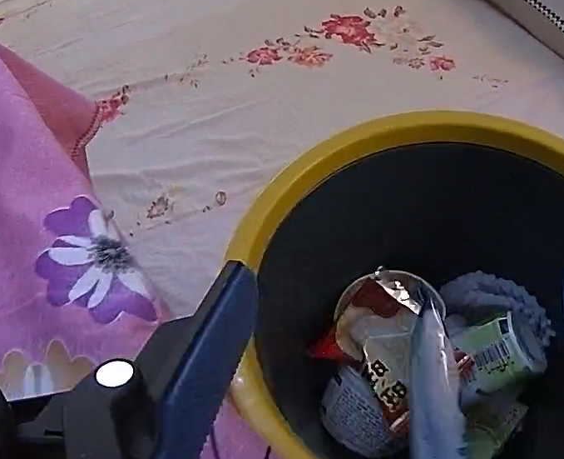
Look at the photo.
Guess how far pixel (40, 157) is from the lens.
about 245 mm
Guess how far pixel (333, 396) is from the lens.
about 358 mm
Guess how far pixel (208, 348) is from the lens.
about 96 mm
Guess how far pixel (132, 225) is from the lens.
about 883 mm
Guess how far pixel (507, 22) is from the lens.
about 1081 mm
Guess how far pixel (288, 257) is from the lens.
about 292 mm
